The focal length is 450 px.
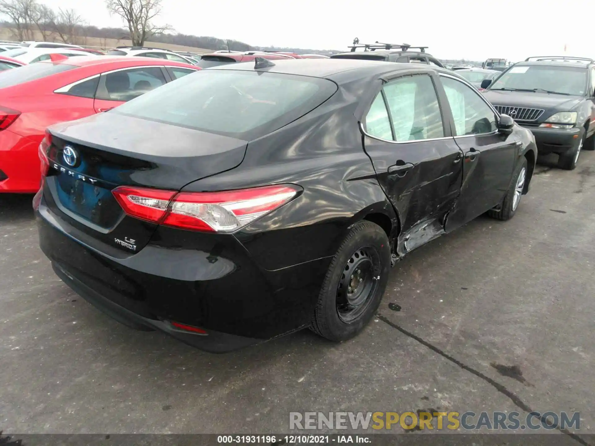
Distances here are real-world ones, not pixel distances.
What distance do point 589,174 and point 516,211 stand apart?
322cm

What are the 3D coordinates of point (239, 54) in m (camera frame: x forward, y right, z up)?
(10.54, -1.36, 3.94)

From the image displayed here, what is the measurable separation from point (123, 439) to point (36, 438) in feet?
1.29

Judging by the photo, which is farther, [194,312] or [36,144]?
[36,144]

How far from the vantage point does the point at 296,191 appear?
2.21 metres

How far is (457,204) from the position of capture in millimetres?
3748

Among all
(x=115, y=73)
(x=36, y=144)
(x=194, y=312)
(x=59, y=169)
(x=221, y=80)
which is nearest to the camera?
(x=194, y=312)

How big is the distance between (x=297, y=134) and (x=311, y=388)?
1367 millimetres

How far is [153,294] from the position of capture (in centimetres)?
206

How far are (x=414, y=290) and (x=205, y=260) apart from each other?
82.8 inches

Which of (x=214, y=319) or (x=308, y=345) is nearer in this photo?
(x=214, y=319)

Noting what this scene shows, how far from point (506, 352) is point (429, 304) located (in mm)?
665

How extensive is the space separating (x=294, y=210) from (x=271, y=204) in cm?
13

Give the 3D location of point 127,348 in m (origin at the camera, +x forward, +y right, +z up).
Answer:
(2.70, -1.01, -0.75)

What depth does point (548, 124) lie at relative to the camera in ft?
24.2

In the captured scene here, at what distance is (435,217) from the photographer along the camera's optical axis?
3553 millimetres

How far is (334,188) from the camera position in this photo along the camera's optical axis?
240cm

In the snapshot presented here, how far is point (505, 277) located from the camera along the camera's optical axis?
12.6 ft

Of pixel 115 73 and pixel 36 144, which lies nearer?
pixel 36 144

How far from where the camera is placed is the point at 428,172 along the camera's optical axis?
3.17 m

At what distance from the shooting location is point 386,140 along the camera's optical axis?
287cm

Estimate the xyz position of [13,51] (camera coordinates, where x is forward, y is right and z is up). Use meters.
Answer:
(14.55, -9.16, 5.53)

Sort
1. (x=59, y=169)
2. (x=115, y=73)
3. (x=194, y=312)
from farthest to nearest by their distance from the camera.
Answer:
1. (x=115, y=73)
2. (x=59, y=169)
3. (x=194, y=312)
